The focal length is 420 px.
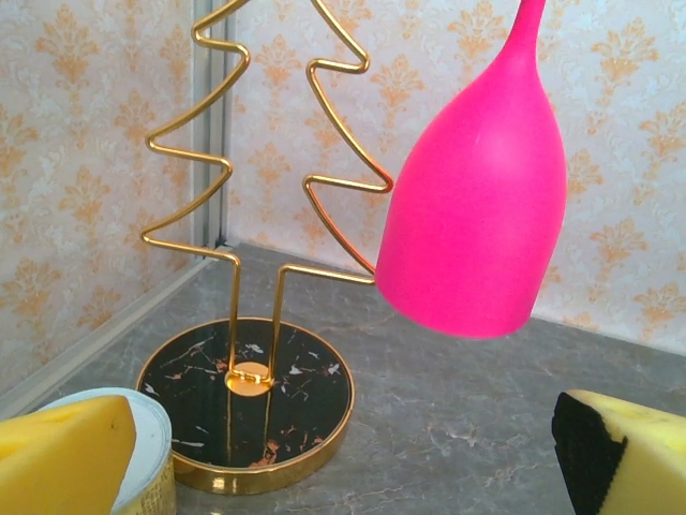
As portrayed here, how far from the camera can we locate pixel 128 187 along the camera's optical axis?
429 millimetres

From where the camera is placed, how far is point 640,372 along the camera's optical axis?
0.423 meters

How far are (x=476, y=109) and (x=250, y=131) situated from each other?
42.0 centimetres

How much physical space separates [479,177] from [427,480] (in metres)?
0.212

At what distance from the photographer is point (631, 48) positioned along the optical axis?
1.333 feet

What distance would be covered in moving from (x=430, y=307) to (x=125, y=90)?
364 mm

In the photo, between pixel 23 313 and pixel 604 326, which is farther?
pixel 604 326

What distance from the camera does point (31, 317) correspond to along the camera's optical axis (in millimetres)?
355

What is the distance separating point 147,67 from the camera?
41.2 cm

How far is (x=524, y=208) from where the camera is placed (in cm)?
16.5

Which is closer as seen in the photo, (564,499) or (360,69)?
(360,69)

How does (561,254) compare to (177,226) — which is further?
(177,226)

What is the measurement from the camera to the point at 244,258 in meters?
0.518

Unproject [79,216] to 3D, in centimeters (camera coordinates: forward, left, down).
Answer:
(37.8, 23.3, -3.8)

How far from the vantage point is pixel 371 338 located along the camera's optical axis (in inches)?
16.14

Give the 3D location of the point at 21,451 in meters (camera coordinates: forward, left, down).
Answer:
(0.068, 0.051, 0.031)

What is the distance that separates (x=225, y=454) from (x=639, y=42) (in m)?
0.507
